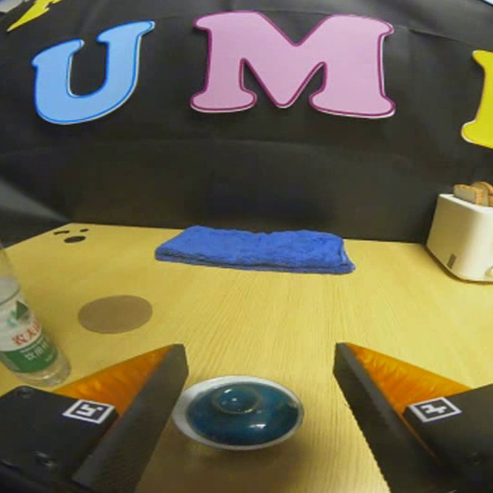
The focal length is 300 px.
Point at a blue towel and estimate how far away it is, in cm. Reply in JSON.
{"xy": [293, 250], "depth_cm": 55.3}
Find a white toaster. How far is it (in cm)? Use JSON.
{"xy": [475, 236], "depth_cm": 42.3}
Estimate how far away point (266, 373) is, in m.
0.265
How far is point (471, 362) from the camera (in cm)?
25.0
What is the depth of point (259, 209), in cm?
65.9
